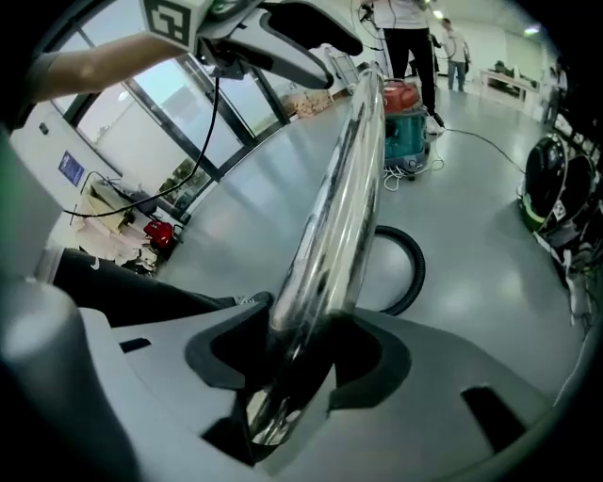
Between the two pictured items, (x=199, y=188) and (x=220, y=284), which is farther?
(x=199, y=188)

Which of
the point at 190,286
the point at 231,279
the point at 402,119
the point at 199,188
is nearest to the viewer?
the point at 402,119

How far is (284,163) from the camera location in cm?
137.4

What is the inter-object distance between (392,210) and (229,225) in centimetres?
121.4

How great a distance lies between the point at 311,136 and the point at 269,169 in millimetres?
661

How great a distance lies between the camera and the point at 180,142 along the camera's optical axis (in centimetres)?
149.9

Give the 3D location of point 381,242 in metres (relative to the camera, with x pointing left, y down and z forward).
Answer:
(-0.356, 0.033, 0.559)

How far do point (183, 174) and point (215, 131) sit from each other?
2.753 ft

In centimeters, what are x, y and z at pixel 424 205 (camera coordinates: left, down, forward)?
(-59.9, -13.8, 53.8)

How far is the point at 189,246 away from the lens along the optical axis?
1.397 m

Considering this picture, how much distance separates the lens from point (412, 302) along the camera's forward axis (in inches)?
15.17

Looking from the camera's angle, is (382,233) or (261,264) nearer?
(382,233)

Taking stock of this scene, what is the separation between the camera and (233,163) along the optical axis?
83.44 inches

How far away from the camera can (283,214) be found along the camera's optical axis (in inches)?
37.05

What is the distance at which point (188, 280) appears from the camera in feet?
3.467

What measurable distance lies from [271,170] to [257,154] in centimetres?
82.3

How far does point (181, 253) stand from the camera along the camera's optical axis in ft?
4.653
